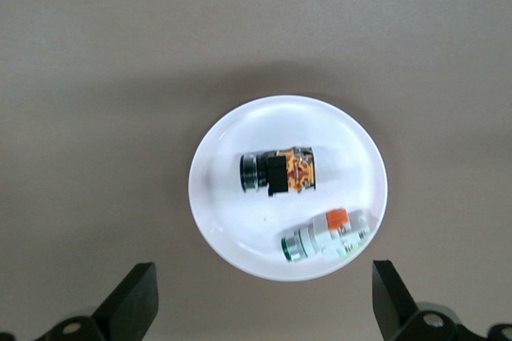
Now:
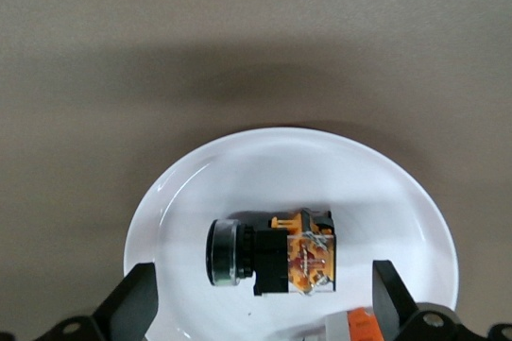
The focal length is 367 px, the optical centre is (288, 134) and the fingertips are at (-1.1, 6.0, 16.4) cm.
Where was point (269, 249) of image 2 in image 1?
[275, 166]
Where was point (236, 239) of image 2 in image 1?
[256, 164]
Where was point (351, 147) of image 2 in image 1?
[323, 107]
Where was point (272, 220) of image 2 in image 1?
[276, 152]
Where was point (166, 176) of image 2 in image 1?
[212, 131]
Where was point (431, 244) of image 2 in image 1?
[372, 164]
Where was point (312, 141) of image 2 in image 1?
[299, 104]
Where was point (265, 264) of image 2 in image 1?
[274, 174]
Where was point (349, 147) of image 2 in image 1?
[321, 107]
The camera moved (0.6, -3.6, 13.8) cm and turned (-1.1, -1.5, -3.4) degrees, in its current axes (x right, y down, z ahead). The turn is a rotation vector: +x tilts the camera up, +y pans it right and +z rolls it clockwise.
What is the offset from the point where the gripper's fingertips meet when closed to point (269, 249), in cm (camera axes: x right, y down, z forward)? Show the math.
Match in image 1: (275, 166)
Lens distortion: small
Without the rotation = (275, 166) rotated by (1.1, 1.5, 3.4) degrees = (283, 158)
Parallax in y = 158 - 249 = -91 px
Pixels from centre = 158 - 134 = 24 px
Depth = (focal length * move down - pixels from centre * move ahead) / parallax = (367 * (-3.6) - 24 * 13.8) / (-91) = (-1321.2 - 331.2) / (-91) = -1652.4 / (-91) = 18.2 cm
Right of the camera = (x - centre x) * depth / focal length = (269 - 288) * 18.2 / 367 = -0.9 cm
Down from the camera = (y - centre y) * depth / focal length = (249 - 134) * 18.2 / 367 = 5.7 cm
From the fingertips = (right, down, depth) - fingertips = (-0.9, 5.7, 18.2) - (-1.1, 6.0, 16.4) = (0.2, -0.3, 1.8) cm
Between the fingers? no
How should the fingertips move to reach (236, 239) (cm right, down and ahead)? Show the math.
Match in image 1: (256, 164)
Lens distortion: small
Without the rotation = (256, 164) rotated by (1.1, 1.5, 3.4) degrees = (264, 155)
Parallax in y = 155 - 239 = -84 px
Pixels from centre = 155 - 134 = 21 px
Depth = (focal length * move down - pixels from centre * move ahead) / parallax = (367 * (-3.6) - 21 * 13.8) / (-84) = (-1321.2 - 289.8) / (-84) = -1611 / (-84) = 19.2 cm
Right of the camera = (x - centre x) * depth / focal length = (236 - 288) * 19.2 / 367 = -2.7 cm
Down from the camera = (y - centre y) * depth / focal length = (239 - 134) * 19.2 / 367 = 5.5 cm
From the fingertips = (right, down, depth) - fingertips = (-2.7, 5.5, 19.2) - (-1.1, 6.0, 16.4) = (-1.6, -0.5, 2.8) cm
Between the fingers? no
